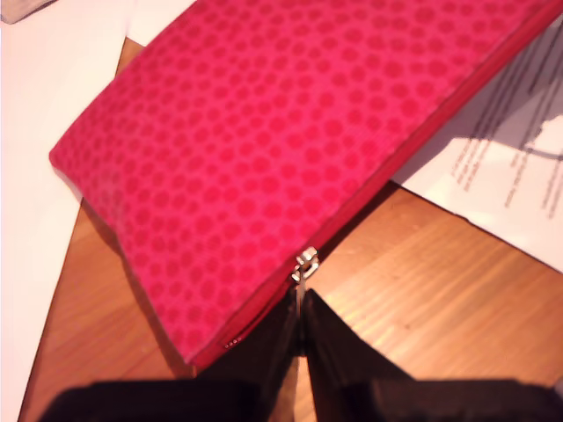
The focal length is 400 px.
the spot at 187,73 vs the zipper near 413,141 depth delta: 32 millimeters.
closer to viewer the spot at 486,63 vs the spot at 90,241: The spot at 486,63.
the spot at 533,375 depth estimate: 177 millimeters.
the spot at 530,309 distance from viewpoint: 189 millimeters.
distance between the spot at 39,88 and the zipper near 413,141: 205 millimeters.
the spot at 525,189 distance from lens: 215 millimeters.
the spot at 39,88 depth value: 223 millimeters.
